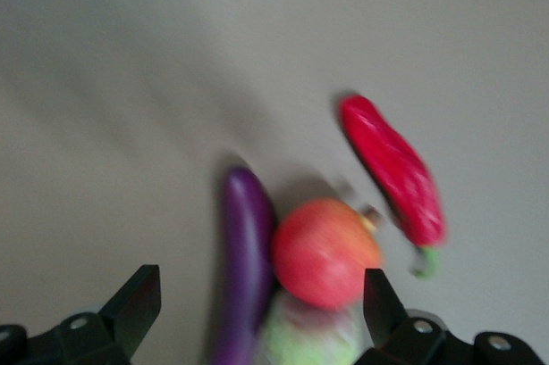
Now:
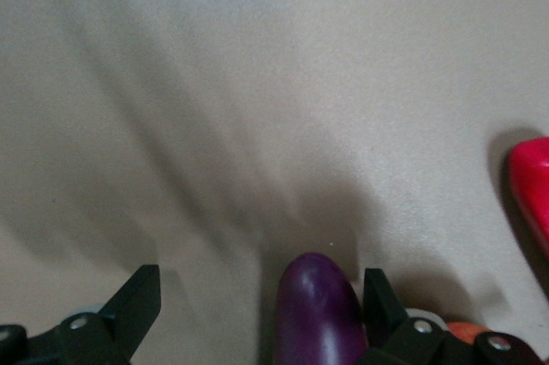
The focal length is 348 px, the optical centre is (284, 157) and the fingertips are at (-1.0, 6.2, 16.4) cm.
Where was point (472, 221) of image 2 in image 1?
[326, 142]
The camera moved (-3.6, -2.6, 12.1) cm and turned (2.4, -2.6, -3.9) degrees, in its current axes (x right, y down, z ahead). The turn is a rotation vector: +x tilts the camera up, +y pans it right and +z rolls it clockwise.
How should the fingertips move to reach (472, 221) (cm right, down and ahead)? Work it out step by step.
Match in image 1: (326, 142)
Lens distortion: small
Without the rotation = (326, 142) rotated by (-2.4, 2.6, 3.9) degrees = (343, 160)
Disparity in x = 343 - 472 = -129 px
Pixels from centre = 343 - 284 = 59 px
Depth = (focal length * move right - pixels from centre * move ahead) / disparity = (348 * (-3.6) - 59 * 12.1) / (-129) = (-1252.8 - 713.9) / (-129) = -1966.7 / (-129) = 15.2 cm
Right of the camera = (x - centre x) * depth / focal length = (472 - 284) * 15.2 / 348 = 8.2 cm
Down from the camera = (y - centre y) * depth / focal length = (221 - 157) * 15.2 / 348 = 2.8 cm
From the fingertips = (right, down, depth) - fingertips = (8.2, 2.8, 15.2) - (-1.0, 6.2, 16.4) = (9.2, -3.4, -1.2) cm
Would the fingertips close on that exact spot? no
